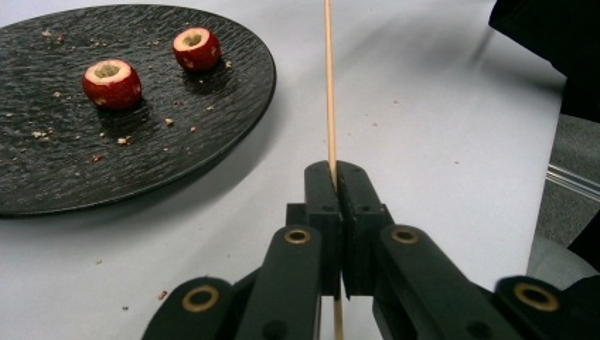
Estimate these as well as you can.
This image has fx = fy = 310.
1. How far into the scene is the spot at (415, 139), counting from the camera? Reply in plain English.
It's roughly 19.9 cm from the lens.
2. Judging from the image, how far is the spot at (415, 139) from the spot at (314, 40)? Reply in plain English.
roughly 14.2 cm
3. Find the distance between the spot at (411, 196) and the camera. Reply in plain English.
That's 16.8 cm.
4. Distance from camera: which is greater, the spot at (190, 230) or the spot at (555, 40)? Reply in plain English.
The farther one is the spot at (555, 40).
5. Tell me which of the spot at (473, 116) and the spot at (474, 36) sits nearer to the lens. Reply in plain English.
The spot at (473, 116) is closer to the camera.
6. Find the distance between the spot at (555, 40) and the spot at (473, 116). Reply in plain English.
8.4 cm
